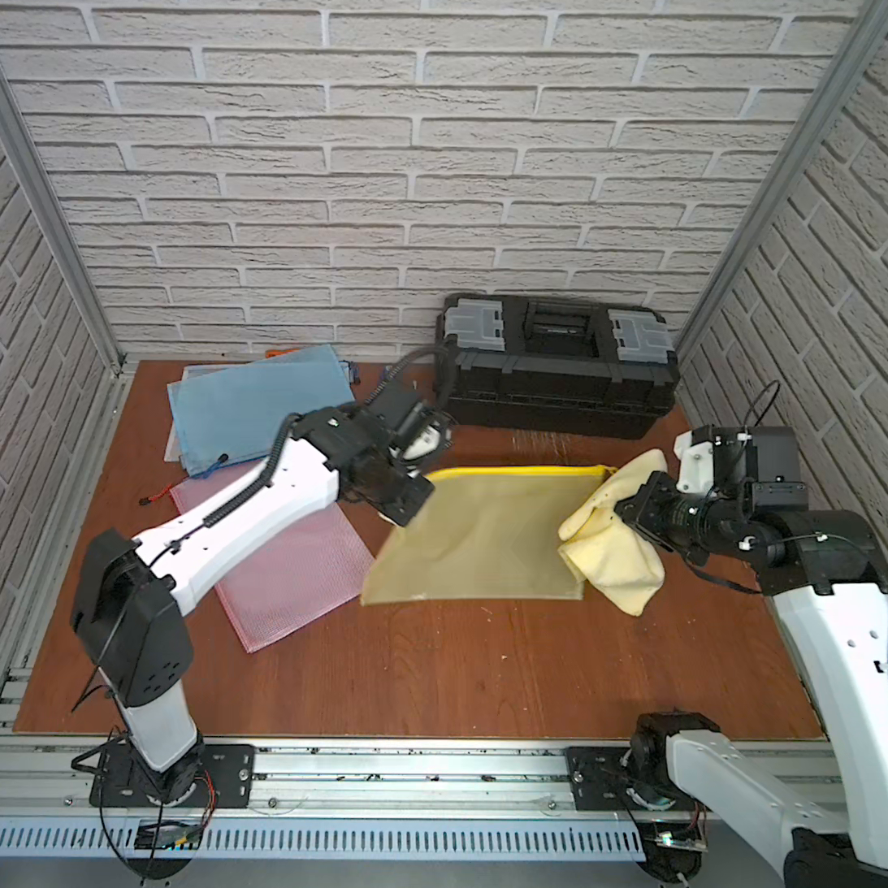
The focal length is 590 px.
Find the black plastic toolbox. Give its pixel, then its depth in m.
(568, 366), 0.990 m
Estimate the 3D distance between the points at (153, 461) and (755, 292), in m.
1.117
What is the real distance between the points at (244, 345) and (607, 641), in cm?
86.9
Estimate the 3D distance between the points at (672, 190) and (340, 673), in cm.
93.6
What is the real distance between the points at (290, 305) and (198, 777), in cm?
80.0
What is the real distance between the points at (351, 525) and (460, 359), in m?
0.334
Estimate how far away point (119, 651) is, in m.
0.467
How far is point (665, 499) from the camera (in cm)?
63.0
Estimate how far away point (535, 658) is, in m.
0.870
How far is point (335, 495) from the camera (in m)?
0.550
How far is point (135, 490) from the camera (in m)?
1.028
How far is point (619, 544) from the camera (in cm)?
69.7
